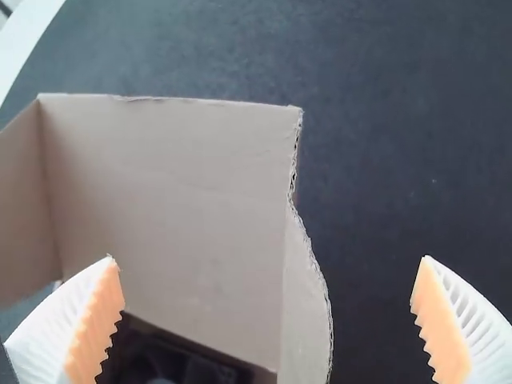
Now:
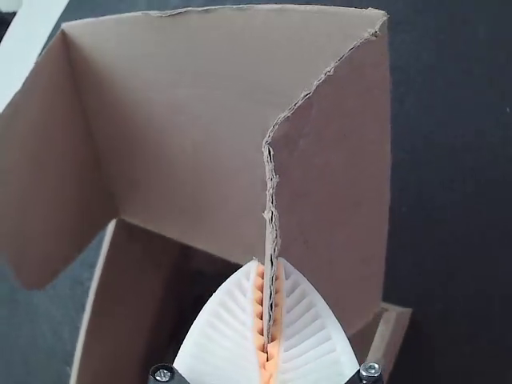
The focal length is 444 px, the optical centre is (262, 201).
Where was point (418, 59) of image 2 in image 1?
[347, 135]
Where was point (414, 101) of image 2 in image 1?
[339, 176]
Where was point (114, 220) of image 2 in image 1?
[61, 282]
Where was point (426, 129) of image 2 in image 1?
[349, 204]
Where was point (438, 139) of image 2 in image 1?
[361, 213]
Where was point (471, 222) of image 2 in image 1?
[390, 291]
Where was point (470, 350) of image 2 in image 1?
out of view
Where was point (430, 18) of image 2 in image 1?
[363, 92]
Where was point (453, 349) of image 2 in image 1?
out of view
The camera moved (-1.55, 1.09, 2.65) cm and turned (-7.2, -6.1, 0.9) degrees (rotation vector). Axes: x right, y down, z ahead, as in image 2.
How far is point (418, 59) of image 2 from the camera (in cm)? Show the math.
In image 1: (347, 135)
Lens distortion: too large to triangulate
Depth: about 29.7 cm
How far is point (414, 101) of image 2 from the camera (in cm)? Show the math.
In image 1: (339, 176)
Lens distortion: too large to triangulate
Depth: about 29.1 cm
